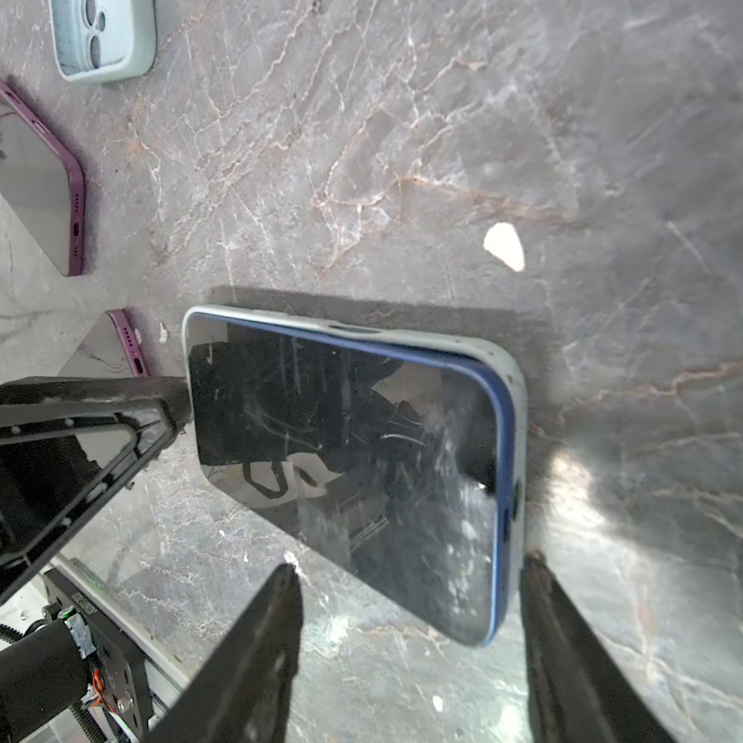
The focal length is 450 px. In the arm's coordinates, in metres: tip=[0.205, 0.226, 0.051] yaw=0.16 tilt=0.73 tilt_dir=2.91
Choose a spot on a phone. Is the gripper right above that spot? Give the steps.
Phone: at (360, 432)
Going straight down, the gripper lands at: (461, 532)
Offset right in the image: about -0.034 m
Offset up in the image: about 0.016 m
Image right, in the arm's axes = (cos(yaw), sin(yaw)) = (cos(0.16), sin(0.16)) = (0.987, 0.159)
Image up, in the arm's axes = (-sin(yaw), cos(yaw)) = (-0.159, 0.987)
Move = offset right * image right + offset up * image up = -0.034 * (0.987, 0.159) + 0.016 * (-0.159, 0.987) = (-0.036, 0.010) m
Goal = tip + move = (0.205, 0.226) + (-0.036, 0.010) = (0.169, 0.236) m
Length of the move = sqrt((-0.036)^2 + 0.010^2) = 0.037 m
Lined up (within 0.02 m)? 0.037 >= 0.02, so no
